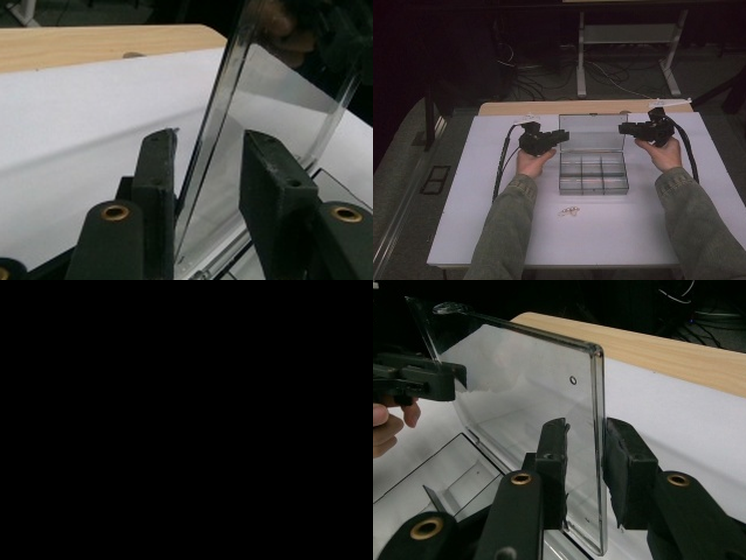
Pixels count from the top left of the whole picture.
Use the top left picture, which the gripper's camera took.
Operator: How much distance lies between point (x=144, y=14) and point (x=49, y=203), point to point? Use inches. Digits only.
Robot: 93.6
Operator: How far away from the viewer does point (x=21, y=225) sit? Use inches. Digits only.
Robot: 6.8
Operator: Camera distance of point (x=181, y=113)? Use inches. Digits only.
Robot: 12.5
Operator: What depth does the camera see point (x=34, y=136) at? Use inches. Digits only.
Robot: 8.7
